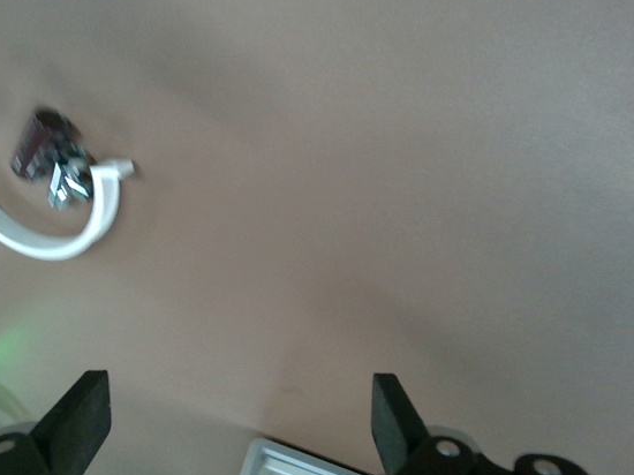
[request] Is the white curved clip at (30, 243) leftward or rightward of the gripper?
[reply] left
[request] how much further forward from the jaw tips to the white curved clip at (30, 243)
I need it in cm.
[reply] 26.7 cm
